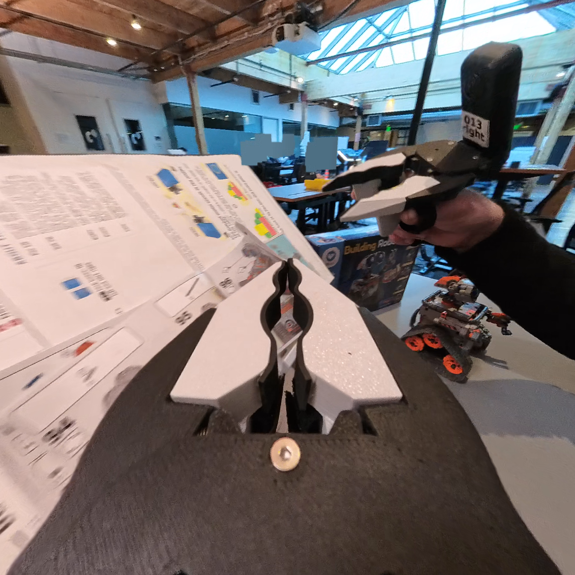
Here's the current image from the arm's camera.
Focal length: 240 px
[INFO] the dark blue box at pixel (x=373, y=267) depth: 56.4 cm
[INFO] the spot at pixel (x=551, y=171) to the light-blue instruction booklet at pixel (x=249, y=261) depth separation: 171.8 cm
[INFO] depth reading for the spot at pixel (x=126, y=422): 5.8 cm
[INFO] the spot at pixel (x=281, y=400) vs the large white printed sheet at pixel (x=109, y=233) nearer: The large white printed sheet at pixel (x=109, y=233)
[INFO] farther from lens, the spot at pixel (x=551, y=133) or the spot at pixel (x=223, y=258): The spot at pixel (x=551, y=133)
